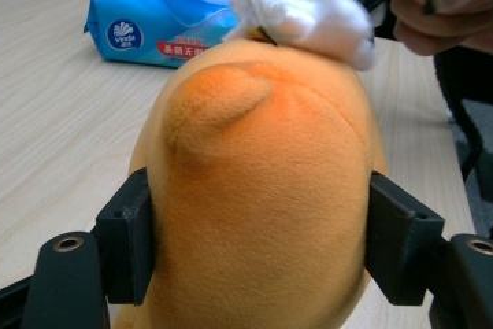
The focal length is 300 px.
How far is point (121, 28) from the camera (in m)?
0.273
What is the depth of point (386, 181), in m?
0.084
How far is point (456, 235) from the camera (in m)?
0.066
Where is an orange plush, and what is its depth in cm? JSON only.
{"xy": [258, 148], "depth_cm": 6.8}
